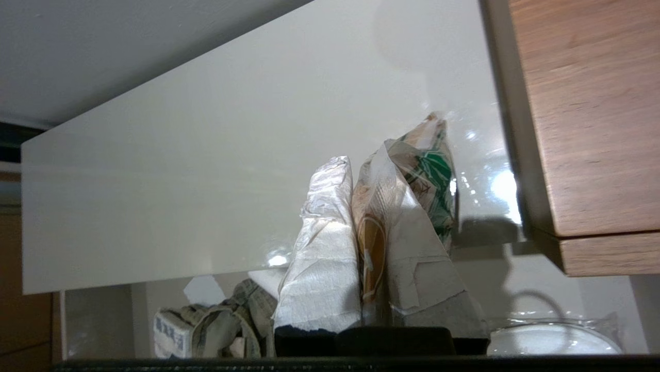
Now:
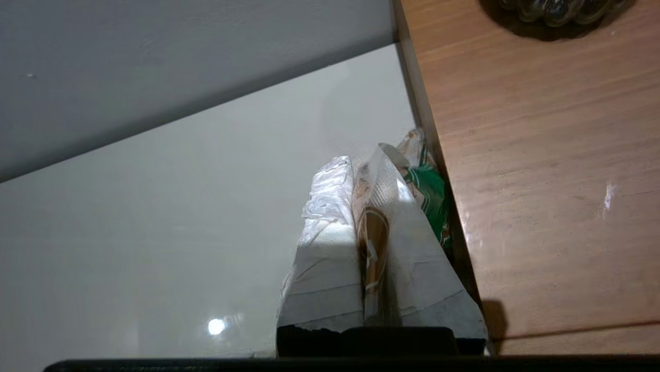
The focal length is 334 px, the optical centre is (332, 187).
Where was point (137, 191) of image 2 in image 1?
[198, 113]
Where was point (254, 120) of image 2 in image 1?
[308, 31]
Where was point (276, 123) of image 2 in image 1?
[331, 33]
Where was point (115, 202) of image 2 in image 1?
[180, 124]
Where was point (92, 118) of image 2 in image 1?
[155, 41]
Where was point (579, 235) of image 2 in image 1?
out of view
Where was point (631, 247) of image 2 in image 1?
out of view
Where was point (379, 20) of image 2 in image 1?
out of view
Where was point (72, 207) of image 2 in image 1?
[145, 131]
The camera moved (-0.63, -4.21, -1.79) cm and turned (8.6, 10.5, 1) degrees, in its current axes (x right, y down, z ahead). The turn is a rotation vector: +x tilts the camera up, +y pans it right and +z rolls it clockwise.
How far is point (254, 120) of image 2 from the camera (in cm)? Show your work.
In image 1: (308, 31)
Lens distortion: small
Without the rotation = (308, 31) rotated by (-8.6, -10.5, -1) degrees = (246, 86)
Disparity in y = 86 - 120 = -34 px
Pixels from centre = 86 - 187 = -101 px
Depth = (focal length · move down - pixels from centre · move ahead) / disparity = (334 · (-4.21) - (-101) · (-1.79)) / (-34) = (-1406.14 - 180.79) / (-34) = -1586.93 / (-34) = 46.7 cm
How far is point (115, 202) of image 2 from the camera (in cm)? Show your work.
In image 1: (180, 124)
Lens distortion: small
Without the rotation = (180, 124) rotated by (-8.6, -10.5, -1) degrees = (101, 174)
Disparity in y = 174 - 202 = -28 px
Pixels from centre = 174 - 187 = -13 px
Depth = (focal length · move down - pixels from centre · move ahead) / disparity = (334 · (-4.21) - (-13) · (-1.79)) / (-28) = (-1406.14 - 23.27) / (-28) = -1429.41 / (-28) = 51.1 cm
